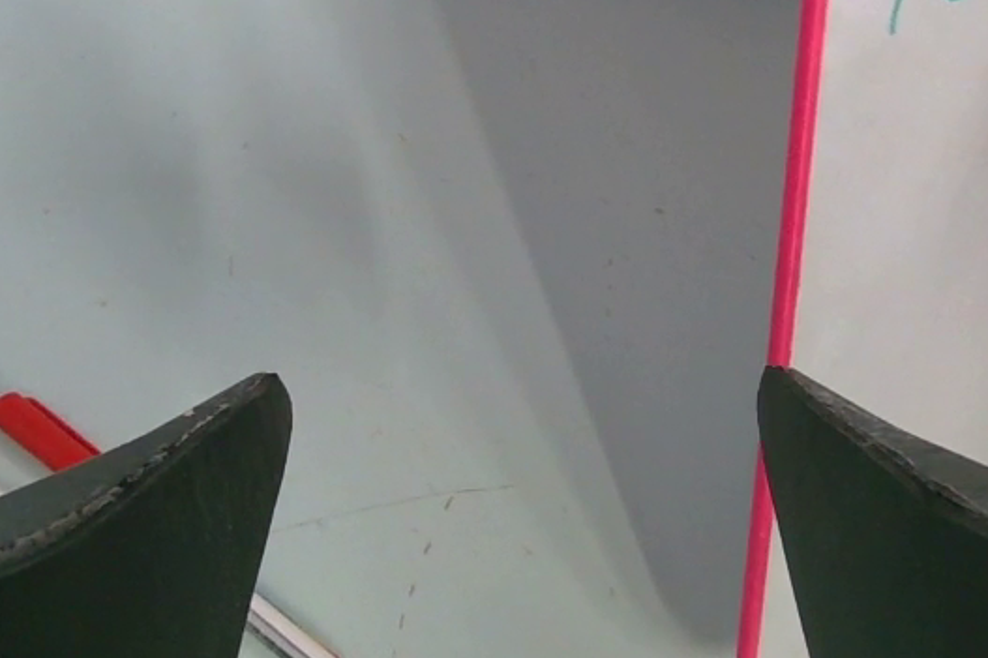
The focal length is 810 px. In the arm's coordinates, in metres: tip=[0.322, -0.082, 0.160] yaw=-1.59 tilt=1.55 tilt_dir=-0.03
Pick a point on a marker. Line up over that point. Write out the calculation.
Marker: pixel (14, 411)
Spot straight below the gripper: (354, 630)
Offset right in the picture ≈ -0.118 m
Offset up in the picture ≈ 0.053 m
Picture right, in the arm's axes = (cos(yaw), sin(yaw)) = (cos(-1.59), sin(-1.59)) = (-0.019, -1.000)
Picture up, in the arm's axes = (-sin(yaw), cos(yaw)) = (1.000, -0.019)
Move = offset right * picture right + offset up * picture up = -0.118 * (-0.019, -1.000) + 0.053 * (1.000, -0.019) = (0.055, 0.117) m
New position = tip + move = (0.322, -0.082) + (0.055, 0.117) = (0.377, 0.035) m
Distance to move = sqrt(0.055^2 + 0.117^2) = 0.129 m
Already lined up (within 0.02 m)? 0.129 >= 0.02, so no
